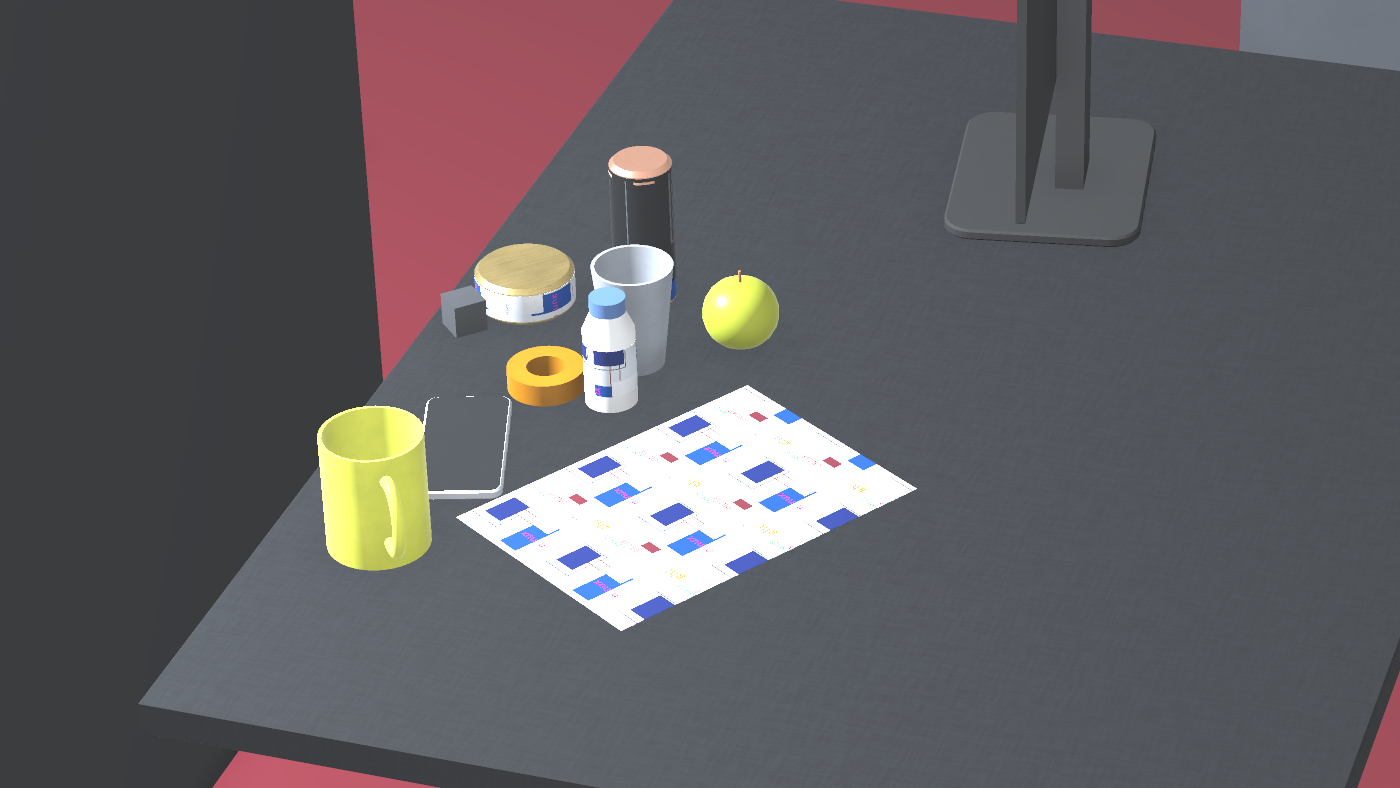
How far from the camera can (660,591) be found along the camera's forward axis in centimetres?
344.9

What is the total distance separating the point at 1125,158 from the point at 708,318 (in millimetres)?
475

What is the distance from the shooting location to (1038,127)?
3.765m

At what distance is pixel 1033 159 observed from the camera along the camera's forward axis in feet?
12.260

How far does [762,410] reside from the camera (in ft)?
12.034

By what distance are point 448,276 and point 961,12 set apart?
0.904 m

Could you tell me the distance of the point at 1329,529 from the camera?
11.462ft

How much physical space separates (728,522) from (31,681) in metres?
0.797

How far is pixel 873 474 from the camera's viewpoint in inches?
140.97

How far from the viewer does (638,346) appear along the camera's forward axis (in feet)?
12.143

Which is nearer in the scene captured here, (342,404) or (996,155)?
(996,155)

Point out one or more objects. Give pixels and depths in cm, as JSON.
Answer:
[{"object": "cube", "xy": [464, 311], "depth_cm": 377.2}]

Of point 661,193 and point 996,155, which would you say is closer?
point 661,193

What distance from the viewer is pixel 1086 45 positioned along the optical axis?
387.9 centimetres

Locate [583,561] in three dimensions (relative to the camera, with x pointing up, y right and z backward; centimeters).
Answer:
(-12.9, -9.0, -348.7)

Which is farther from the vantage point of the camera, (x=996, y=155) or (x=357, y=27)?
(x=357, y=27)

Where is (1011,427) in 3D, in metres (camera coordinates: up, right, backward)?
(-0.027, 0.251, -3.635)

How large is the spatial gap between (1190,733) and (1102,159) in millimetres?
850
